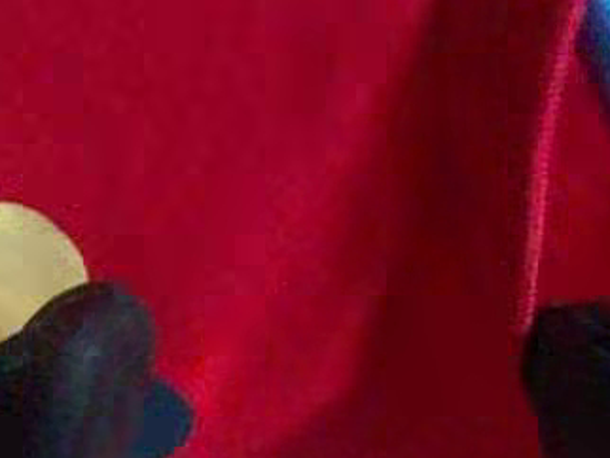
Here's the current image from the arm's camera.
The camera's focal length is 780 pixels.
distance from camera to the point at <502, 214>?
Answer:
9.5 cm, roughly.
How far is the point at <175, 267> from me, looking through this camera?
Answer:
11.7 cm or so.
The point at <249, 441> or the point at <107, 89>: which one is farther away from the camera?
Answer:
I think the point at <249, 441>.
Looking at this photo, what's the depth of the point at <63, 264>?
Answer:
12.0 cm or so.
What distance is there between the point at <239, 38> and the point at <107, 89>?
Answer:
Around 2.0 cm.
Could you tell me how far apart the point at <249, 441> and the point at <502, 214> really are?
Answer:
Approximately 6.6 cm.
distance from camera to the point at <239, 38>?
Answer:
Looks like 10.2 cm.
